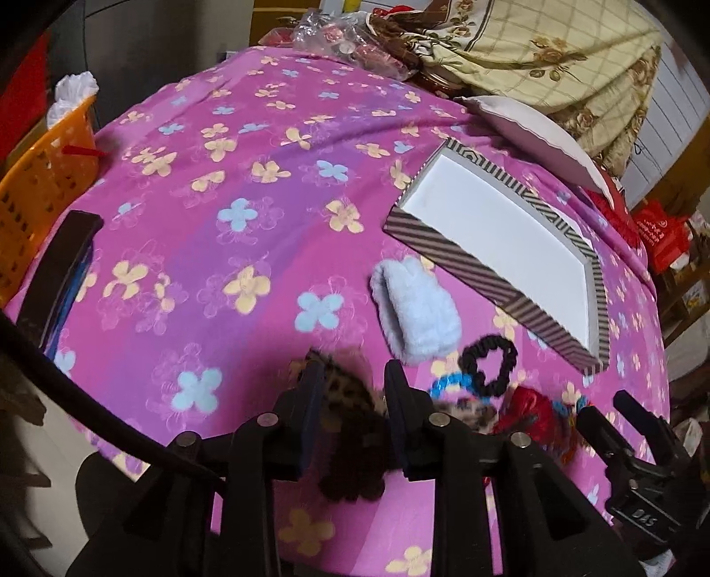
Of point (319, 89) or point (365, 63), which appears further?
point (365, 63)

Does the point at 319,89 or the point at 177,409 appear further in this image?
the point at 319,89

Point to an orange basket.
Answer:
[40,187]

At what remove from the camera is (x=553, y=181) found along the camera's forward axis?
443mm

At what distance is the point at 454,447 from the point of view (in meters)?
0.063

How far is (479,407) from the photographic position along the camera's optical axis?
5.69 inches

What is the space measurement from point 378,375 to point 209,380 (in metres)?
0.127

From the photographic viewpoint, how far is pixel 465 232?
29.9 centimetres

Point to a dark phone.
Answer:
(66,270)

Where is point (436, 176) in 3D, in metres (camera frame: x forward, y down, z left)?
(0.339, -0.168, -0.112)

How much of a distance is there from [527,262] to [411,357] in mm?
238

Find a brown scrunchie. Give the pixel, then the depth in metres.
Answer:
[350,426], 0.165 metres

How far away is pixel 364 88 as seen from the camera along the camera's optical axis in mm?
461

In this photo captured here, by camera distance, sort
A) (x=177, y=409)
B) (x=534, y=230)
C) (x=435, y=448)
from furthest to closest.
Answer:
1. (x=534, y=230)
2. (x=177, y=409)
3. (x=435, y=448)

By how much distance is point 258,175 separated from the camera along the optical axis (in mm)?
263

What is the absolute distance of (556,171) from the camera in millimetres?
469

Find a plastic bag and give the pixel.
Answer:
(337, 35)

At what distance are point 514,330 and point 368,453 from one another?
199mm

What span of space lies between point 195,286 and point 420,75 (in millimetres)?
901

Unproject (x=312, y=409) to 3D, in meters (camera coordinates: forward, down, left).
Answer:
(0.086, 0.038, 0.014)

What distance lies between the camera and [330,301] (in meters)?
0.221
